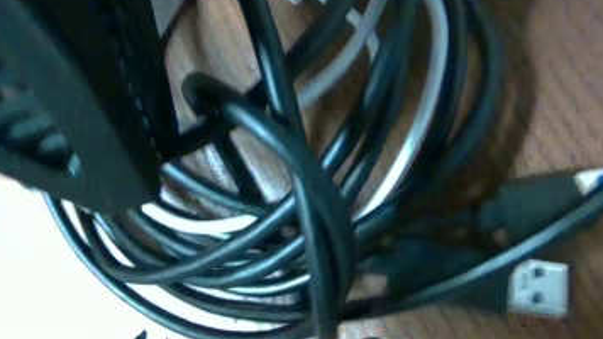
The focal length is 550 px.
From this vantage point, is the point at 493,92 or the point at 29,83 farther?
the point at 493,92

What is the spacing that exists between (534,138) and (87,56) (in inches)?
4.31

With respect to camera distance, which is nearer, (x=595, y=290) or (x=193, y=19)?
(x=595, y=290)

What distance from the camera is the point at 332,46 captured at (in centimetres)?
15.1

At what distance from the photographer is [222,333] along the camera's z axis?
0.146 m

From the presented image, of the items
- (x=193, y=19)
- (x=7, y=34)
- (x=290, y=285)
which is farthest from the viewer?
(x=193, y=19)

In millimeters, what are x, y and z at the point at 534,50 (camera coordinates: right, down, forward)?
(56, -29, 140)

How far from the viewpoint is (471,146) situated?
138 millimetres

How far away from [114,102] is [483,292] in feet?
0.339

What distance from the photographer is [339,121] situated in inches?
5.91

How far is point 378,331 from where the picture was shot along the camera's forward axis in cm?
14.5

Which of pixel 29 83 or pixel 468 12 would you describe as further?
pixel 468 12

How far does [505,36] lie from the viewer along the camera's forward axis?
142 millimetres

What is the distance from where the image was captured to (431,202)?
5.64 inches

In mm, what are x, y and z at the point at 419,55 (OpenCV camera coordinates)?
(30, -29, 146)

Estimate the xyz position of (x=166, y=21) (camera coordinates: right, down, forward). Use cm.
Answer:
(-4.1, -4.5, 16.4)

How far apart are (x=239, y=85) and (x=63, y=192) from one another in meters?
0.077

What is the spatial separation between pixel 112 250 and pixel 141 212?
0.019 metres

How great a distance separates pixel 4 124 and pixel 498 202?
11.1 cm

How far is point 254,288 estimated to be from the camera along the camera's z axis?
134 millimetres

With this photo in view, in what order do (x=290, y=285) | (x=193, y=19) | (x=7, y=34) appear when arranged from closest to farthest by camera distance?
(x=7, y=34), (x=290, y=285), (x=193, y=19)

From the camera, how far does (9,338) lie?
17.3 cm

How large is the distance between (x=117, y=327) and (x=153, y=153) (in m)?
0.092
